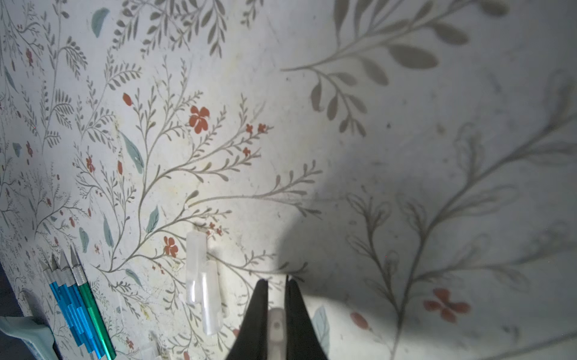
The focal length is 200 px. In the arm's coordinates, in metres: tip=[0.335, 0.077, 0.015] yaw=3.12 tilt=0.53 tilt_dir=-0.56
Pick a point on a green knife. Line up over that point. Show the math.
Green knife: at (79, 274)
Going straight down, the gripper lands at: (286, 282)
Gap right in the picture: about -0.272 m
Gap up in the picture: about -0.087 m (measured in the arm's xy plane; from this camera angle, the point appears above the landing spot)
Picture right, in the arm's axes = (cos(yaw), sin(yaw)) = (cos(3.12), sin(3.12)) = (-1.000, 0.022)
Picture up, in the arm's axes = (-sin(yaw), cos(yaw)) = (-0.022, -1.000)
Move = gap right * picture right + gap up * picture up = -0.272 * (-1.000, 0.022) + (-0.087) * (-0.022, -1.000) = (0.274, 0.081) m
Goal = tip + move = (0.335, 0.077) + (0.274, 0.081) = (0.609, 0.158) m
Length of the move = sqrt(0.274^2 + 0.081^2) = 0.286 m
Lined up before the move (within 0.02 m)? 0.286 >= 0.02, so no
